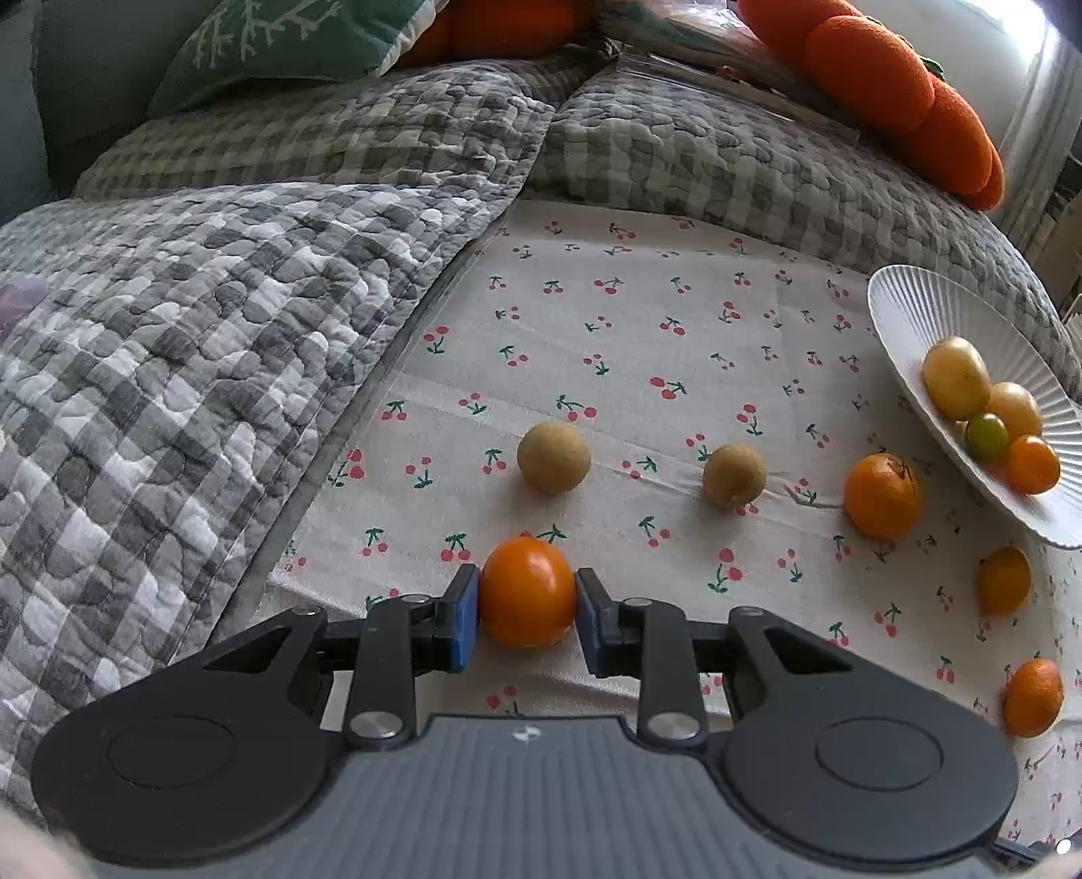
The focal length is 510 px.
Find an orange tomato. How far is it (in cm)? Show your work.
Pixel: (527, 584)
Edge pixels: (527, 535), (527, 648)
Size in the image = 648 - 535 = 113 px
True size ≈ 3.4 cm
Depth = focal length * true size / size in the image = 510 * 3.4 / 113 = 15.3 cm
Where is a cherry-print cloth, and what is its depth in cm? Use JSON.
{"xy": [674, 337], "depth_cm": 24.9}
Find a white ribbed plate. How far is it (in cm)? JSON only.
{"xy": [918, 306], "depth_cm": 24.4}
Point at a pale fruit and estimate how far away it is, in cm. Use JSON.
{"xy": [945, 364], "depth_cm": 20.3}
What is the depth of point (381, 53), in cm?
26.2
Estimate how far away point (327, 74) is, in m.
0.27
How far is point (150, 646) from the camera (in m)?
0.12
